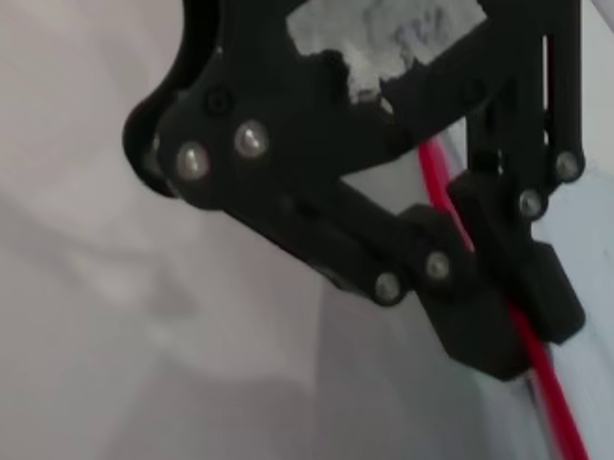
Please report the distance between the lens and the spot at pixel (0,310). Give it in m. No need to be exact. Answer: ~0.29 meters
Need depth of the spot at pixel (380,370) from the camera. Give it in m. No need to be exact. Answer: ~0.33 meters
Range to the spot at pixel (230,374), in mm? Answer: ~309 millimeters
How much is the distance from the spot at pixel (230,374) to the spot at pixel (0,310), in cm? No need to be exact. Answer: ~6 centimeters
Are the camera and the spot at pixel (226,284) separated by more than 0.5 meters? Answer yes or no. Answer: no
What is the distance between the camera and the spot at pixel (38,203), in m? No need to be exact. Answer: ~0.31 meters
